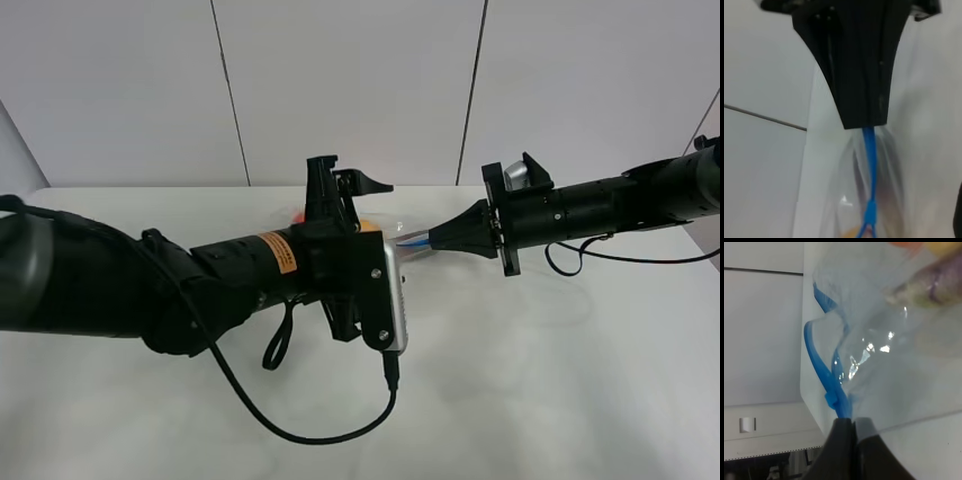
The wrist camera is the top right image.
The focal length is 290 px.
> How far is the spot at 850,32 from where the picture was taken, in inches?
6.8
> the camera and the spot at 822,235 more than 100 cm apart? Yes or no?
No
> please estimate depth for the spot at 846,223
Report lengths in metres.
0.398
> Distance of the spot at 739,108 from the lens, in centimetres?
52.9
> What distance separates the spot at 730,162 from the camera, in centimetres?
48.9
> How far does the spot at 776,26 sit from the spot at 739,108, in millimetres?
203
